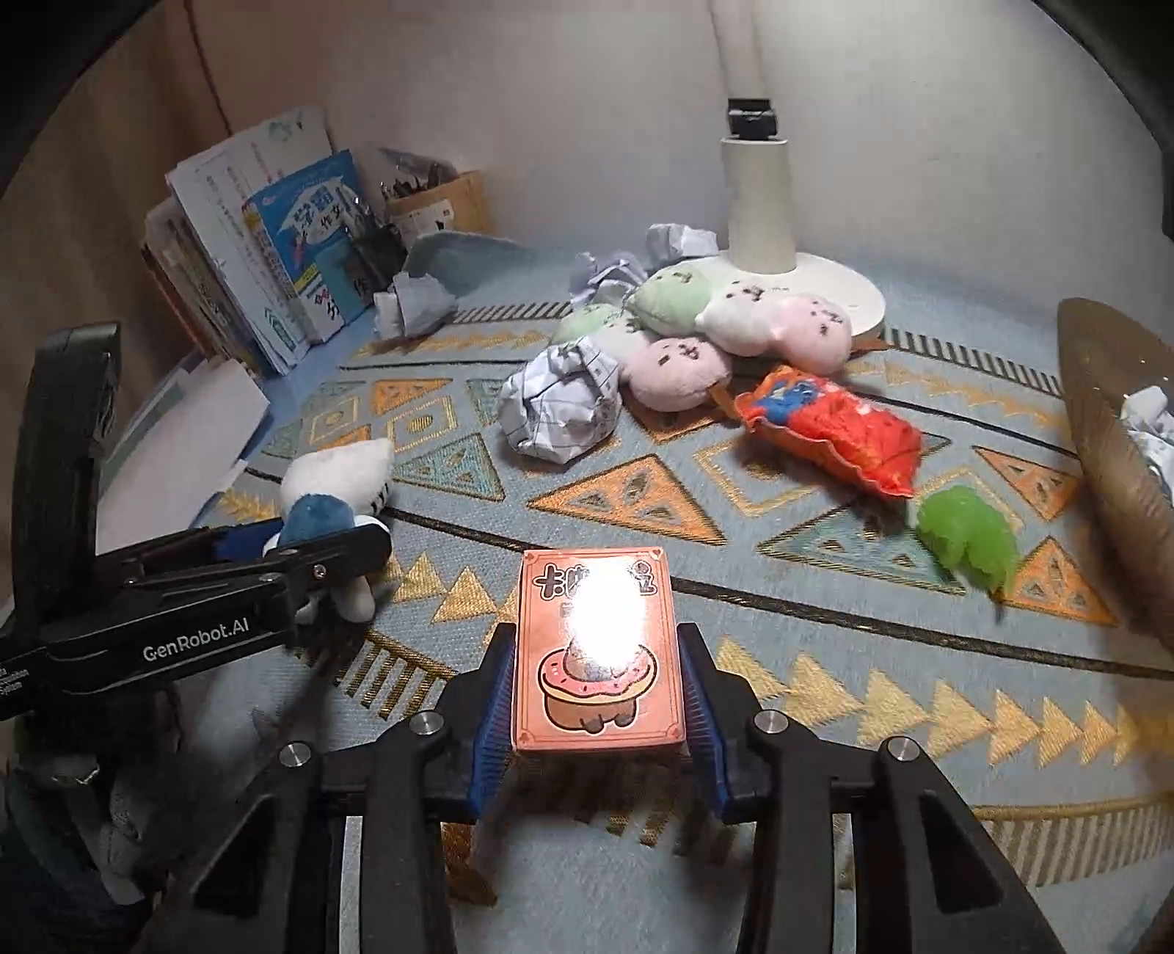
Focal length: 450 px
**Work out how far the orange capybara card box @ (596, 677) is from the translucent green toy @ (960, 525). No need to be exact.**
Approx. 14 centimeters

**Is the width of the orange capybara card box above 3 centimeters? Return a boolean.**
True

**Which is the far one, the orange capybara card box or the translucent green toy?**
The translucent green toy

